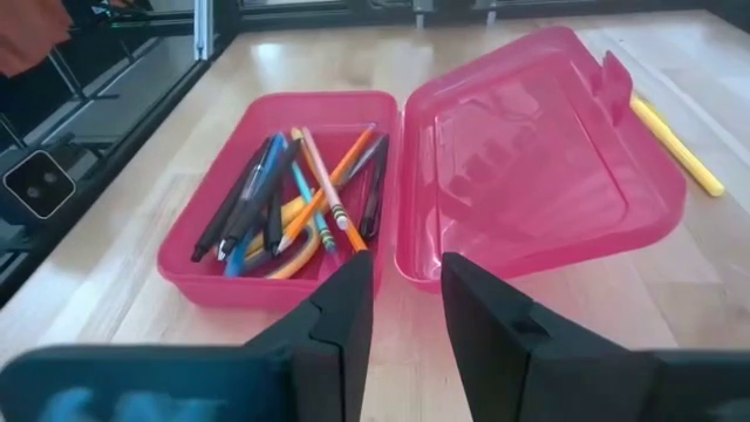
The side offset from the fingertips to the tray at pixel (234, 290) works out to 9 centimetres left.
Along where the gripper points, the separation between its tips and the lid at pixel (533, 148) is 15 centimetres.
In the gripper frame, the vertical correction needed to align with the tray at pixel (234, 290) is 6 centimetres down.
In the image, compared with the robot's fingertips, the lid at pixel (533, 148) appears higher.
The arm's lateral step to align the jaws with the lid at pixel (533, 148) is 9 centimetres right.
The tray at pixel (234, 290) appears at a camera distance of 21 centimetres.
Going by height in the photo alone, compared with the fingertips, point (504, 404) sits lower.
